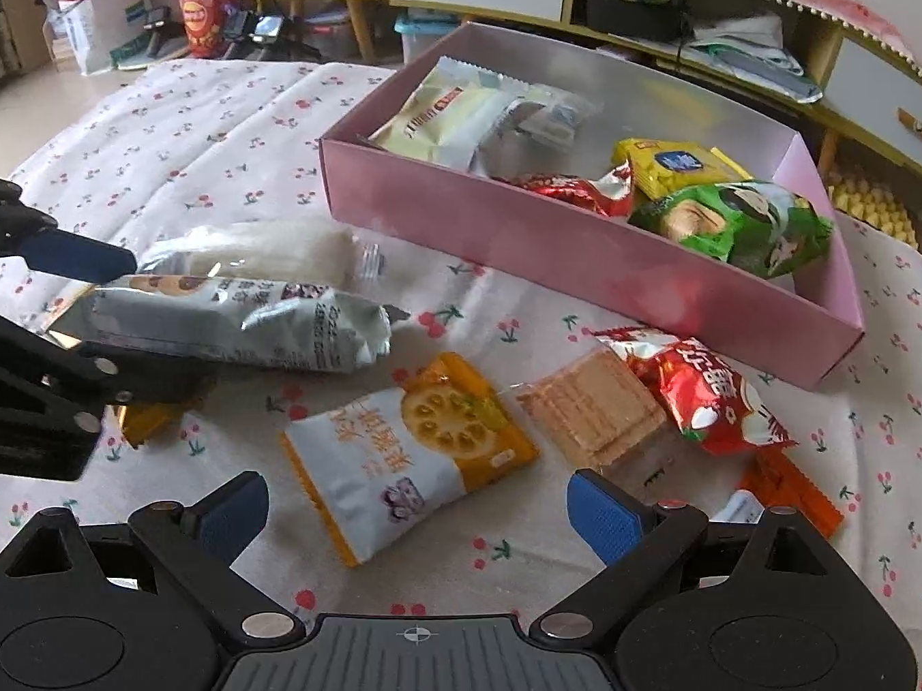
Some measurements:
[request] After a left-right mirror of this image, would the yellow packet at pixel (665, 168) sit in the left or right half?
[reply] left
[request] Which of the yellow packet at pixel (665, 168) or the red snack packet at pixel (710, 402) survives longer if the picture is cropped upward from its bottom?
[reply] the yellow packet
